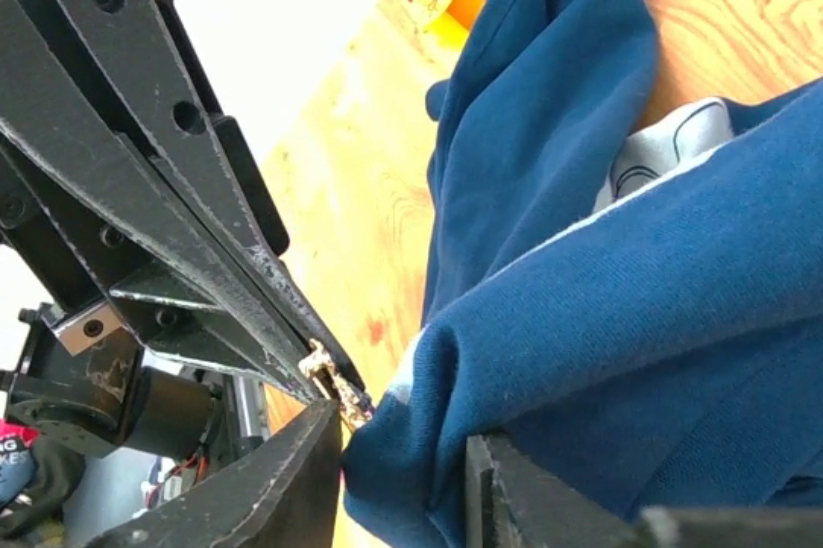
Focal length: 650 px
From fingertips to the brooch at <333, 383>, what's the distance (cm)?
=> 1.8 cm
